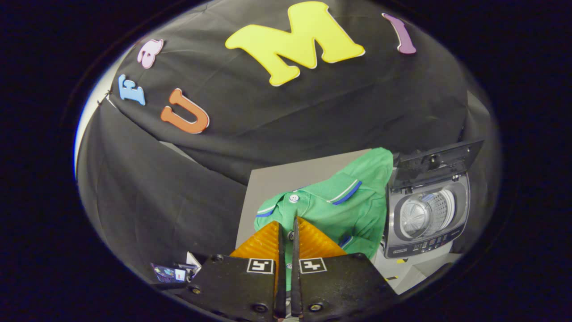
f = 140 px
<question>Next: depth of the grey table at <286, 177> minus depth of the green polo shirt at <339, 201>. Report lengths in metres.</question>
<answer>Around 0.247 metres deeper.</answer>
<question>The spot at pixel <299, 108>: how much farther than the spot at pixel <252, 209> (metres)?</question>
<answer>That's about 0.200 metres.</answer>
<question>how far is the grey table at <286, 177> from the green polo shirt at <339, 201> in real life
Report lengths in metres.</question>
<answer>0.254 metres</answer>
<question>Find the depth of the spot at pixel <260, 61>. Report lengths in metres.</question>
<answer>The camera is 0.356 metres from the spot at pixel <260, 61>.</answer>
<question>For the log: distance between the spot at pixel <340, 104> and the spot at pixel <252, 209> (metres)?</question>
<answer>Roughly 0.563 metres in a straight line.</answer>
